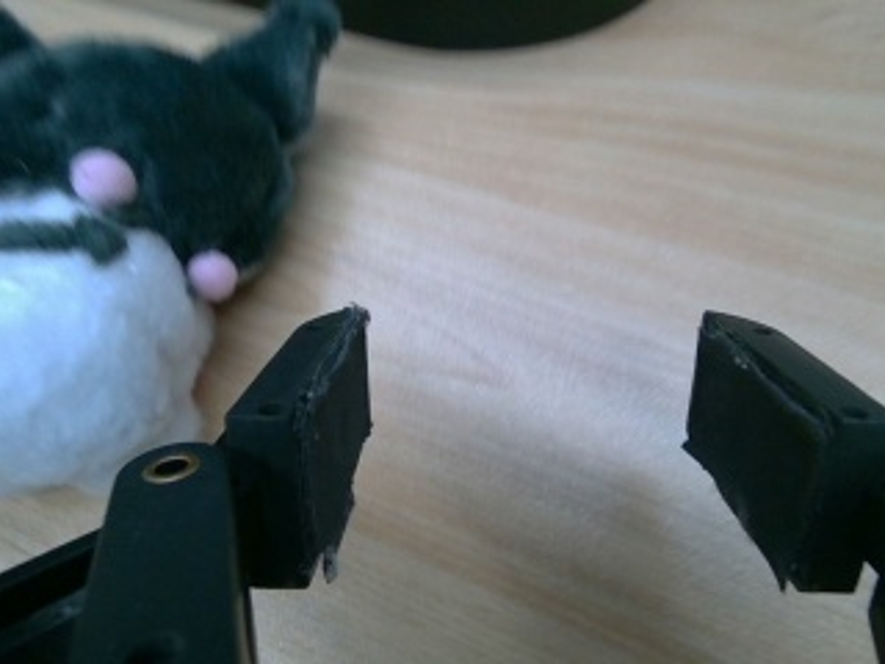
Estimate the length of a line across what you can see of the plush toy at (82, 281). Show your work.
Actual span ≈ 9.3 cm
Endpoints: (31, 488), (141, 45)
Span in pixels = sqrt((141 - 31)^2 + (488 - 45)^2) = 456 px
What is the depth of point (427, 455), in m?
0.13
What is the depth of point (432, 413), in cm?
13.3
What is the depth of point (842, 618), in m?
0.11
